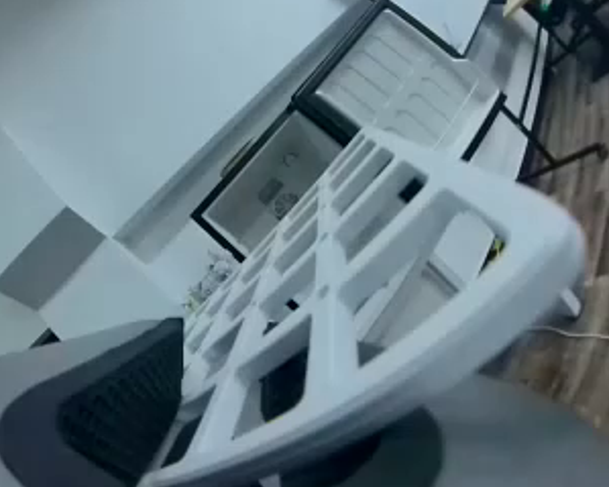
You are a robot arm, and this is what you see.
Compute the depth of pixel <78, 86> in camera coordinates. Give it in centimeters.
~97.3 cm.
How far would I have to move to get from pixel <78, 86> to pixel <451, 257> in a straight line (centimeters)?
~186.5 cm.
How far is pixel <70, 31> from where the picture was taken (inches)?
~38.2 in.
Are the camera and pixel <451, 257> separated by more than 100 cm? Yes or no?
Yes.
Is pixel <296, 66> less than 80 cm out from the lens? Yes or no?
No.
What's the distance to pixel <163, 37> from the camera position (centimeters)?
~108.9 cm.
